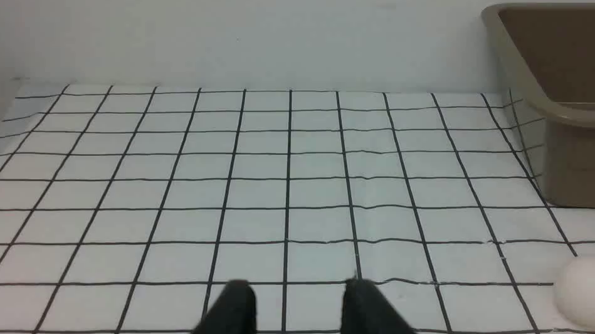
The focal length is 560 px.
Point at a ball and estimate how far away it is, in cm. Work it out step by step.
Location: (594, 287)
Edge pixels: (593, 257), (593, 328)
Size in the image = 328 - 257 = 71 px
Physical size ≈ 4.0 cm
Distance from the camera = focal length * physical size / size in the image = 560 * 4.0 / 71 = 31.5 cm
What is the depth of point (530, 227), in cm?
38.7
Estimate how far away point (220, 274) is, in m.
0.352
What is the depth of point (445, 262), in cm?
35.5
